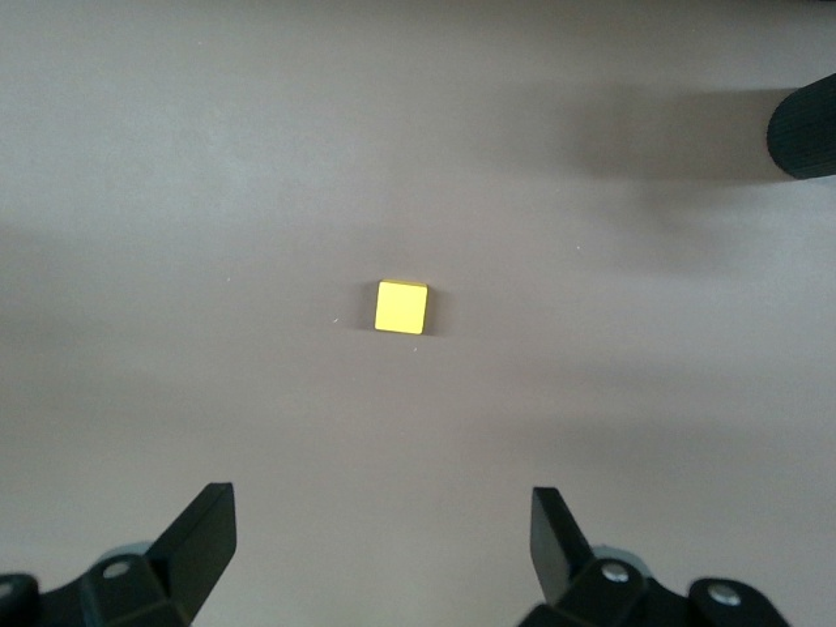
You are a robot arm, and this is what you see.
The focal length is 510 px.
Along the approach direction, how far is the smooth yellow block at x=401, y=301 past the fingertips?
Approximately 0.367 meters.
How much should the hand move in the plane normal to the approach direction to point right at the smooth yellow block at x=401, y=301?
Left: 0.006 meters, up: 0.033 meters.
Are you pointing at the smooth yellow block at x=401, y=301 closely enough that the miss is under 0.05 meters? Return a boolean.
True
